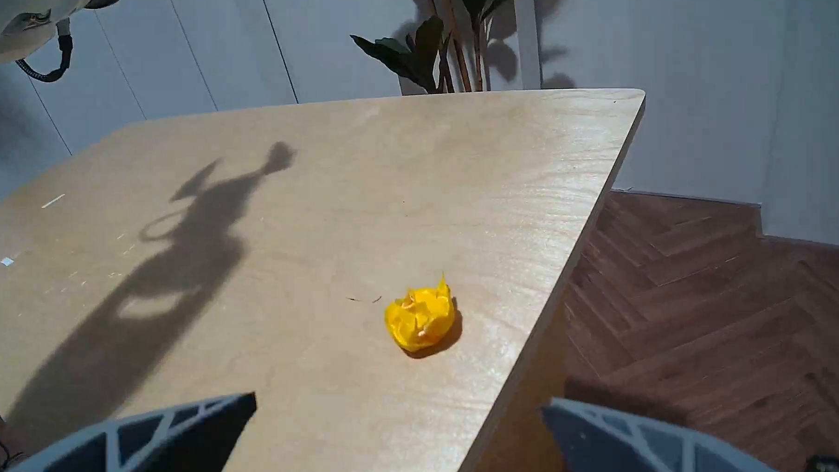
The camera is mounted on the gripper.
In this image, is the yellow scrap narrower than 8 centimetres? yes
